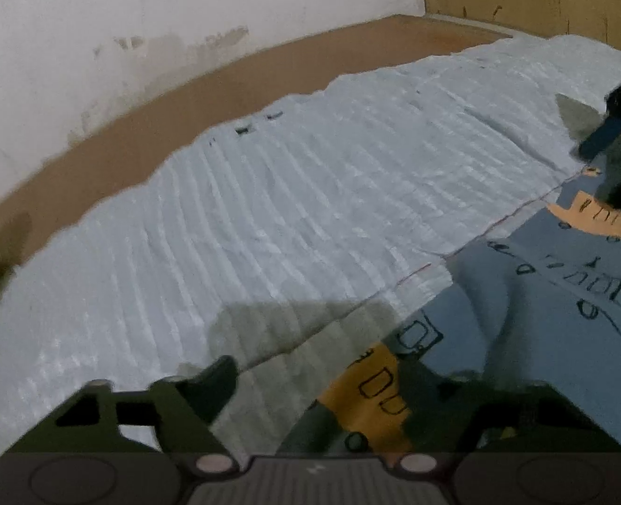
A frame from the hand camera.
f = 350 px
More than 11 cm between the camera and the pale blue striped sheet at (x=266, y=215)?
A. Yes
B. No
A. Yes
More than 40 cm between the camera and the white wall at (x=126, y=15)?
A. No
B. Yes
B. Yes
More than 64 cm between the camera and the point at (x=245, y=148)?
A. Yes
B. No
B. No
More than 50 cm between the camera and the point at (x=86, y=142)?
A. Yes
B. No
A. Yes
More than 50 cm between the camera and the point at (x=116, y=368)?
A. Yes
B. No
B. No
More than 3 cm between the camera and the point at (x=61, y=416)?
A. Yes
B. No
A. Yes
